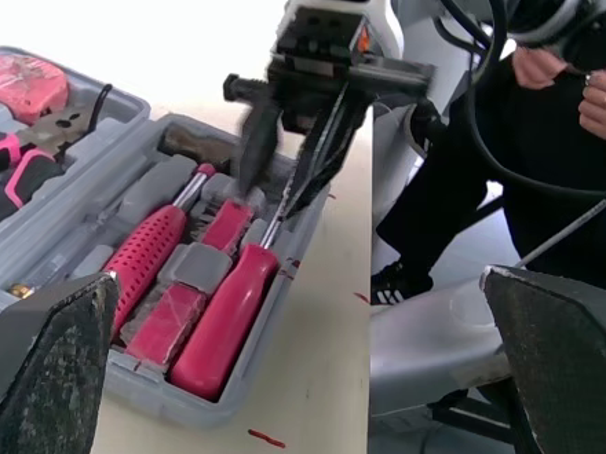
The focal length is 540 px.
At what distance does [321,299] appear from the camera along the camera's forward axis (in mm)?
285

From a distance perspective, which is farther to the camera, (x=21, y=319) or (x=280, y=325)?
(x=280, y=325)

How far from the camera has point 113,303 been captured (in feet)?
0.322

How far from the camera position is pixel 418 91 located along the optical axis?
240mm

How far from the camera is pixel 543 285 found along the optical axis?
9.0 cm

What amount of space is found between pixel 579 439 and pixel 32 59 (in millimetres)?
358

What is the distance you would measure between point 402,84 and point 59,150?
180 mm

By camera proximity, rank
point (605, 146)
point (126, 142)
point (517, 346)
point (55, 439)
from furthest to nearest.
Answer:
point (605, 146)
point (126, 142)
point (517, 346)
point (55, 439)

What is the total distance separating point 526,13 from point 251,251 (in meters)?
0.211

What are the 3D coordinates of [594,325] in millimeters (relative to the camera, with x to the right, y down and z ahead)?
(39, 13, 75)

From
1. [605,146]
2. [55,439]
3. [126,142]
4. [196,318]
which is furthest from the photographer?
[605,146]

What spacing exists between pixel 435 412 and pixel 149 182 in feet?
1.129

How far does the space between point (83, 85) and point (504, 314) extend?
0.316m

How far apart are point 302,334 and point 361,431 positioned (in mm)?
52

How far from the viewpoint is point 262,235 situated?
0.283 m

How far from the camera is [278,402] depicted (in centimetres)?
22.7

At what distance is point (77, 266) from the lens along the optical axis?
230 mm

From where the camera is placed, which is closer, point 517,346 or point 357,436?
point 517,346

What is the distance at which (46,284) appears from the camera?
0.707ft

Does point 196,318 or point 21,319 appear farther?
point 196,318

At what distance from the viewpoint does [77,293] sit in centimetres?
8.0

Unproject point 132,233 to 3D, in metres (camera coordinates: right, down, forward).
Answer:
(-0.081, 0.003, 0.252)

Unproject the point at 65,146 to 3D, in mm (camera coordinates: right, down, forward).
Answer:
(-130, -44, 286)
